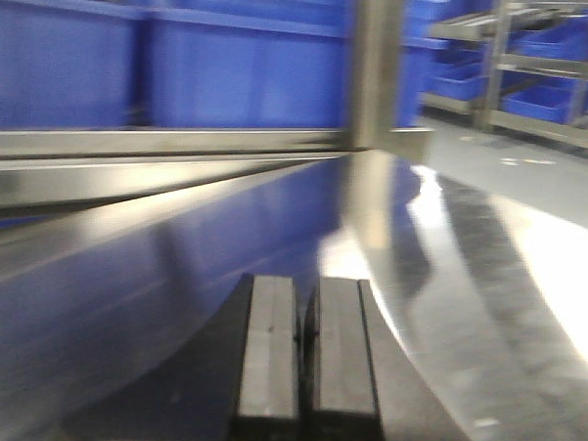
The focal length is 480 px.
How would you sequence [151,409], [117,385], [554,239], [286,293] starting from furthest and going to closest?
[554,239] > [117,385] > [286,293] > [151,409]

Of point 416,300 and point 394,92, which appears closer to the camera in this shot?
point 416,300

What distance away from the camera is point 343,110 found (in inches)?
28.96

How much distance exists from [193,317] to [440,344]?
0.550 feet

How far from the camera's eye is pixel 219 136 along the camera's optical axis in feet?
2.075

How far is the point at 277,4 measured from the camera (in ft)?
2.293

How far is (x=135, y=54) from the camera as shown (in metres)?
0.636

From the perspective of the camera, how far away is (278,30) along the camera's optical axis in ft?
2.162

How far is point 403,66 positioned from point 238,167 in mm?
342

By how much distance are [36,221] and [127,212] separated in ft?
0.324

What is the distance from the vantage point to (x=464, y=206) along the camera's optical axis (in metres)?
0.549

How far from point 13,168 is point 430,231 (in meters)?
0.428

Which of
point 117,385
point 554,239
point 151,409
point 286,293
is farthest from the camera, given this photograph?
point 554,239

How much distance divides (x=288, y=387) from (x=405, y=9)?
0.690 metres

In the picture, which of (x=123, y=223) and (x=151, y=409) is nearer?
(x=151, y=409)

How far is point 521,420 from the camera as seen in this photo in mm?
266

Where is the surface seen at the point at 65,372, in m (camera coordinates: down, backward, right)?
(0.089, -0.289, -0.135)

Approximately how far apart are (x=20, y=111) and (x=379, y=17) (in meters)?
0.469

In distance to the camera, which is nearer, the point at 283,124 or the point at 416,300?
the point at 416,300

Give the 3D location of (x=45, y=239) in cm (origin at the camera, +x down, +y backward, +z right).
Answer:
(1.8, -46.4, -23.8)

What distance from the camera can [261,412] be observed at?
71mm

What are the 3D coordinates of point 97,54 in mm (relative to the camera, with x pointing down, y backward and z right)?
(-204, -587, -241)

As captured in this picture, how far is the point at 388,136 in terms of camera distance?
0.751 metres
